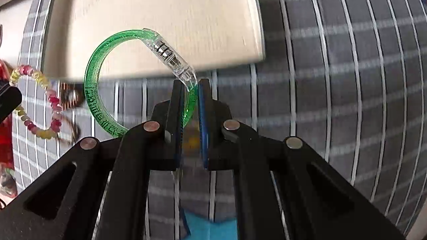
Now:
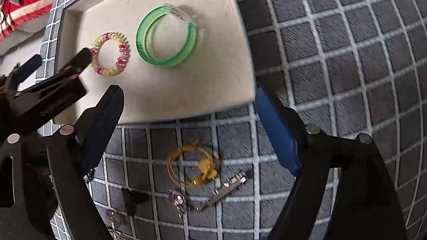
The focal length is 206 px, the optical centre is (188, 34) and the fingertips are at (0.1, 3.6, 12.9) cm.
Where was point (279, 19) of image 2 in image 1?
out of view
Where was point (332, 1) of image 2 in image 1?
out of view
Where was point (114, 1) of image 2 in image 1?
out of view
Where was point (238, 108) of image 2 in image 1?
[241, 69]
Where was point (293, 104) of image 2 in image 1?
[293, 67]
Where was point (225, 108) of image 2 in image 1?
[228, 66]
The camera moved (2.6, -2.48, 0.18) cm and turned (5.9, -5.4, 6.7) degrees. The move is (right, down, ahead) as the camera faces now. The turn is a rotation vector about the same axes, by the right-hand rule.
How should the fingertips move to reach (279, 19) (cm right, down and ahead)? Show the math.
Same point in image 1: out of view, so can't triangulate
Depth by eye: about 20.1 cm
Right of the camera: about 9.5 cm
Down from the camera: about -1.6 cm
From the fingertips = (right, down, depth) - fingertips = (9.5, -1.6, 20.1) - (0.1, 3.6, 12.9) = (9.4, -5.2, 7.2) cm
Between the fingers? no
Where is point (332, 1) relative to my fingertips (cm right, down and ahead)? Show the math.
Same point in image 1: out of view, so can't triangulate
Depth by eye: about 18.1 cm
Right of the camera: about 15.5 cm
Down from the camera: about -3.6 cm
From the fingertips = (right, down, depth) - fingertips = (15.5, -3.6, 18.1) - (0.1, 3.6, 12.9) = (15.4, -7.2, 5.2) cm
Between the fingers? no
